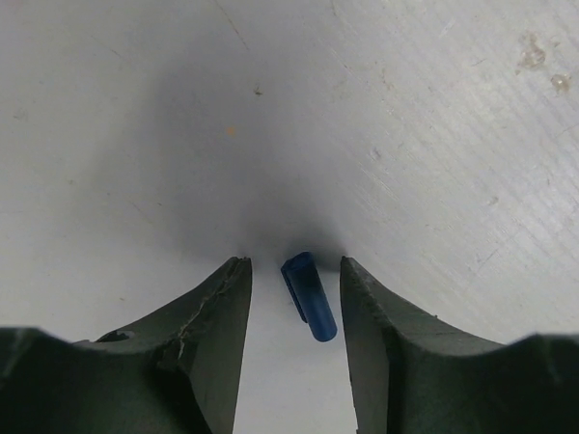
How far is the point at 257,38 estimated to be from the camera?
11.2cm

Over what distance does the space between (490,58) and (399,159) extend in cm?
3.9

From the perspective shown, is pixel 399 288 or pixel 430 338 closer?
pixel 430 338

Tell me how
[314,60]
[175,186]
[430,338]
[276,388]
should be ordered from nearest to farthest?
1. [430,338]
2. [314,60]
3. [175,186]
4. [276,388]

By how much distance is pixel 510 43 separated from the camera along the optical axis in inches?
4.24

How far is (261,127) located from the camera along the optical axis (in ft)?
0.41

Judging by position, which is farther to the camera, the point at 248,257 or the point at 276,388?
the point at 276,388

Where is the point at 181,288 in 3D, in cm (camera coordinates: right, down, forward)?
(-4.7, 3.1, 16.4)

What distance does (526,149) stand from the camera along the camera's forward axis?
4.83 inches

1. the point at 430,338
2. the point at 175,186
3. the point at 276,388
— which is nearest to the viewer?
the point at 430,338

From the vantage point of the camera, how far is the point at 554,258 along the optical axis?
0.14 meters

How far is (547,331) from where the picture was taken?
0.533ft

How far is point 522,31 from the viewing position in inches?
4.16

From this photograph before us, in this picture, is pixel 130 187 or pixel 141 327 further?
pixel 130 187

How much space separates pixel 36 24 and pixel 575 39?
0.518 ft

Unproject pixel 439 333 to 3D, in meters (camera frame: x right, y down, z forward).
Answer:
(0.030, 0.023, 0.075)

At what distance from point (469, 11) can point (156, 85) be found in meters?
0.10

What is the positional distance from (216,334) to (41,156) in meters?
0.10

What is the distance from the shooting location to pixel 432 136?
12.3cm

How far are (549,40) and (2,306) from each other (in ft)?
0.79

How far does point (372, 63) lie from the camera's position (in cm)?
11.3

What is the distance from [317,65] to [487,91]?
0.05 metres

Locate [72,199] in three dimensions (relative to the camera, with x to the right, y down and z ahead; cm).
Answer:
(-8.3, -0.7, 14.5)
